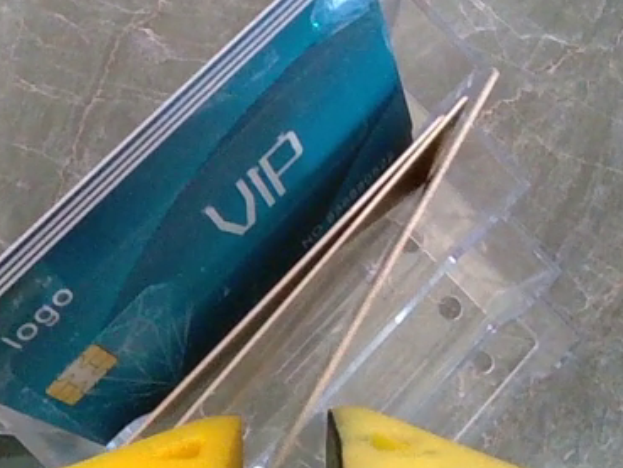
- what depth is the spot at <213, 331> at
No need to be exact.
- 5in
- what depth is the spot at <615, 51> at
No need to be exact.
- 9in
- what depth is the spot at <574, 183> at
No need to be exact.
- 9in
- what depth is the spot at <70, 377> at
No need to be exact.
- 4in
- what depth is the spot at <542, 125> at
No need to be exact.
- 9in
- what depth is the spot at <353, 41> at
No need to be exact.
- 4in
